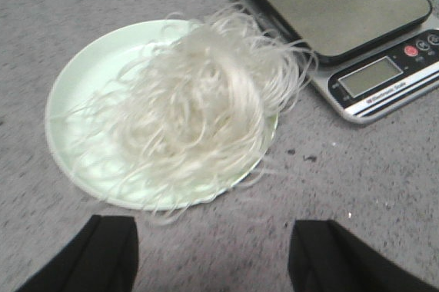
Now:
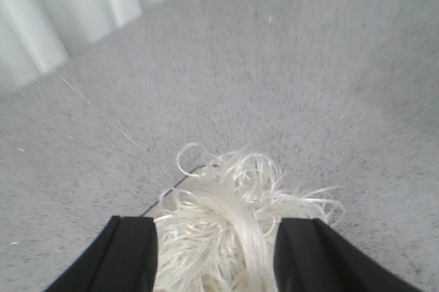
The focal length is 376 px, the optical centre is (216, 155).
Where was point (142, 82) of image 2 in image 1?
out of view
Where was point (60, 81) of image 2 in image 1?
out of view
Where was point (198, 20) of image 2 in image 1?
out of view
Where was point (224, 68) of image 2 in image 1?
out of view
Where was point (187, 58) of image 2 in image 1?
out of view
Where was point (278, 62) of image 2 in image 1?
out of view
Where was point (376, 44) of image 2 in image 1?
out of view
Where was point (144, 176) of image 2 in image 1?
out of view
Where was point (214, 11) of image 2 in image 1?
out of view
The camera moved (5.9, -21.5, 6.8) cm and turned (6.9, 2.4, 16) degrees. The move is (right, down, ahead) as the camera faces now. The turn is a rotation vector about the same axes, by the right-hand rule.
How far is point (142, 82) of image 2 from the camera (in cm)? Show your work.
Same point in image 1: out of view, so can't triangulate
Depth: about 49.1 cm
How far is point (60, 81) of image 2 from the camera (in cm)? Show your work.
Same point in image 1: out of view, so can't triangulate
Depth: about 50.9 cm
